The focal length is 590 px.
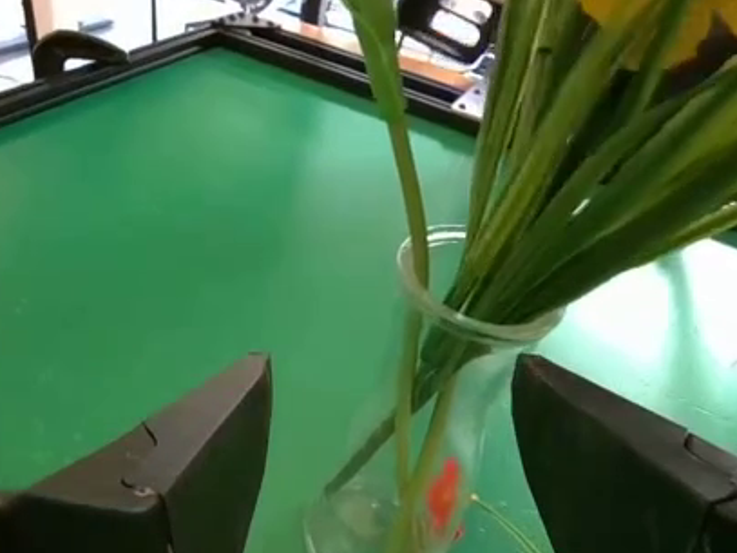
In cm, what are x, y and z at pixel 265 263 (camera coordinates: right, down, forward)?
(-6.9, -0.8, 38.5)

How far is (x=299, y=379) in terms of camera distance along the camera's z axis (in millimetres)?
313

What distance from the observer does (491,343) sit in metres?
0.148

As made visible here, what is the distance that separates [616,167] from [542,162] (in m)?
0.013

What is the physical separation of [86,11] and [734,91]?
3645mm

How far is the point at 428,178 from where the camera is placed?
0.523 meters

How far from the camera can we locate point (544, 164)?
4.65 inches

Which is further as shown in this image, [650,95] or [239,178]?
[239,178]

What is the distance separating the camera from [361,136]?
1.851 ft

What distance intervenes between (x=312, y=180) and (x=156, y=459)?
1.403 ft

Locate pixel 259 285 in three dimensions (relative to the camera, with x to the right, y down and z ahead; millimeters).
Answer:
(-69, 6, 365)

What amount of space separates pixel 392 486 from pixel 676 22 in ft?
0.534

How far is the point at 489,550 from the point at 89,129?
433 millimetres

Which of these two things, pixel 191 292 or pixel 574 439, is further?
pixel 191 292

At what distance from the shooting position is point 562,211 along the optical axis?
12.1 centimetres

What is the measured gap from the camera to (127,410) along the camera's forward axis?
274 mm

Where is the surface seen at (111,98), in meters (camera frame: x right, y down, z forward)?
(-0.237, -0.163, 0.524)

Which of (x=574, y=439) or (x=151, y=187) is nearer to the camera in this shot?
(x=574, y=439)

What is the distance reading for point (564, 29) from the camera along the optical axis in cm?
10.9

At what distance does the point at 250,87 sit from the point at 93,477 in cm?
59.2

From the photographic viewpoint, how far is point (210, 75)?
0.609 m

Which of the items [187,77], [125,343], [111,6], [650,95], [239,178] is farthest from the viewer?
[111,6]

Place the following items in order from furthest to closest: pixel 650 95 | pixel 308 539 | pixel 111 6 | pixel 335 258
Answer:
pixel 111 6 → pixel 335 258 → pixel 308 539 → pixel 650 95
